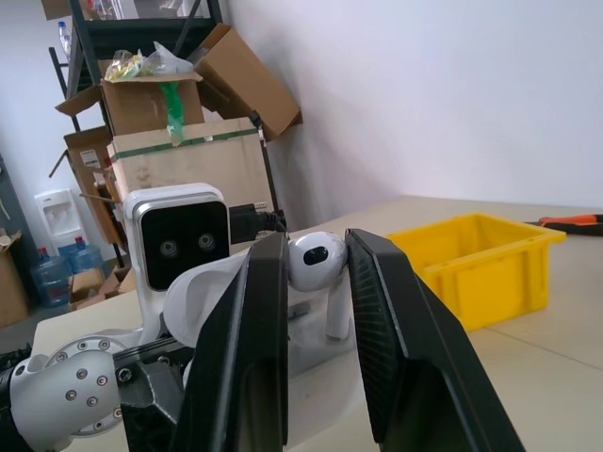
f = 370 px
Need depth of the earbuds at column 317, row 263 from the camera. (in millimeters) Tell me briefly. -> The camera is separated from the earbuds at column 317, row 263 by 95 millimeters.
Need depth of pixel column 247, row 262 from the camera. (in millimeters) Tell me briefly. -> The camera is separated from pixel column 247, row 262 by 77 millimeters.
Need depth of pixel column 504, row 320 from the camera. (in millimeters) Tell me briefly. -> The camera is separated from pixel column 504, row 320 by 382 millimeters.
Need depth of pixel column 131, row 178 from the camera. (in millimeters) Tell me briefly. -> The camera is separated from pixel column 131, row 178 by 915 millimeters.
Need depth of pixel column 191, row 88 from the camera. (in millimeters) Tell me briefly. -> The camera is separated from pixel column 191, row 88 by 991 millimeters.
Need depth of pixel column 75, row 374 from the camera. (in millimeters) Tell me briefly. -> The camera is separated from pixel column 75, row 374 by 198 millimeters.
